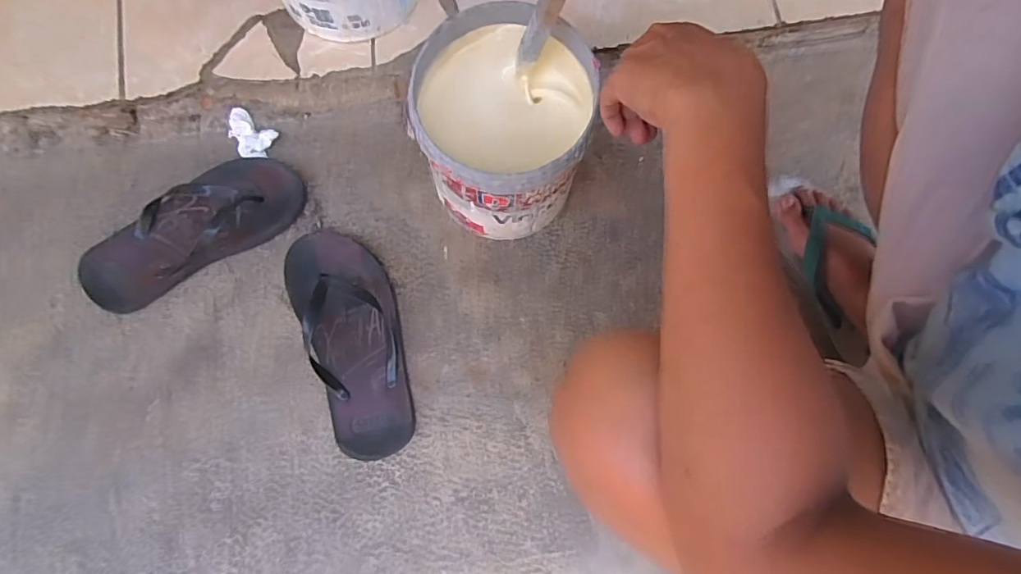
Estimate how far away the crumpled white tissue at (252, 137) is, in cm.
61.3
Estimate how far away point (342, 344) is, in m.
0.540
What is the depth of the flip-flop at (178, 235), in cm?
57.7
